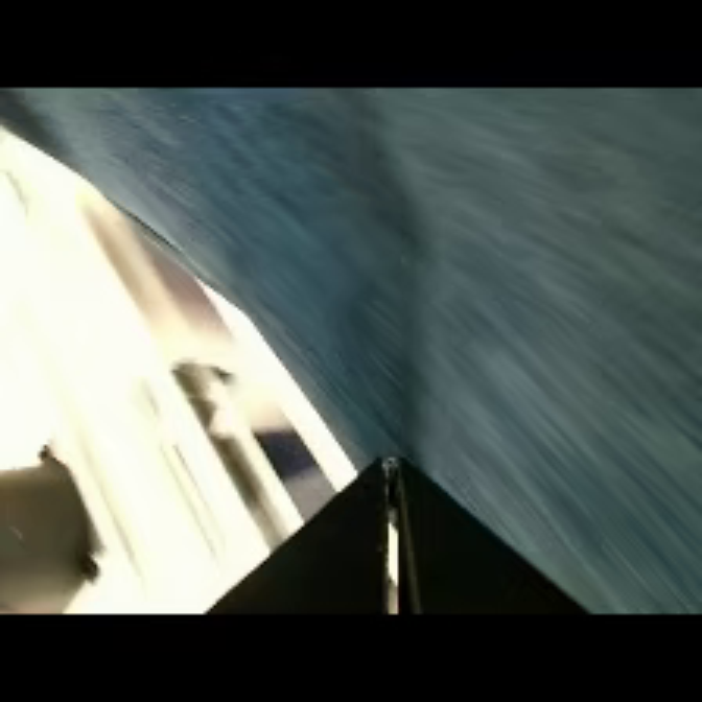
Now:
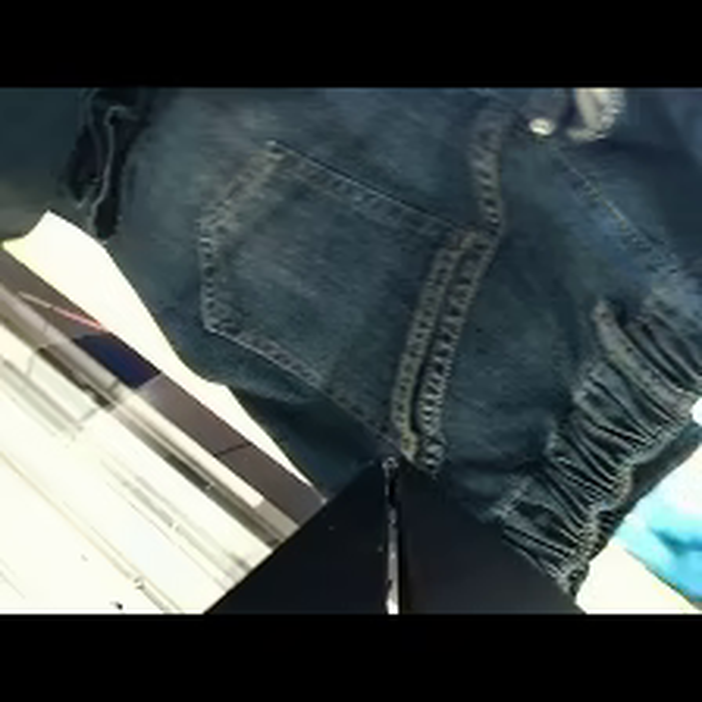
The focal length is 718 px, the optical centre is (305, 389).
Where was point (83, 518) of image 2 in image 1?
out of view
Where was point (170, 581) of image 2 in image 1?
out of view
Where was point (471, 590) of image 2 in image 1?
on the gripper
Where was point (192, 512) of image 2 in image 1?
out of view
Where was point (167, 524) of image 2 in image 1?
out of view
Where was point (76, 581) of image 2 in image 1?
out of view
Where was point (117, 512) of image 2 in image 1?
out of view
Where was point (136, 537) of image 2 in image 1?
out of view
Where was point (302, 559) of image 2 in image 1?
on the gripper
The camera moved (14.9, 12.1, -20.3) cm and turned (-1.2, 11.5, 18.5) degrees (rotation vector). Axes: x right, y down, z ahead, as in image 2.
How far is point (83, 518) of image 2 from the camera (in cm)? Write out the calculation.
Same point in image 1: out of view, so can't triangulate
Depth by eye ≈ 66.5 cm
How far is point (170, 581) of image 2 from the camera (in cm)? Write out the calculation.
Same point in image 1: out of view, so can't triangulate
Depth by eye ≈ 63.0 cm
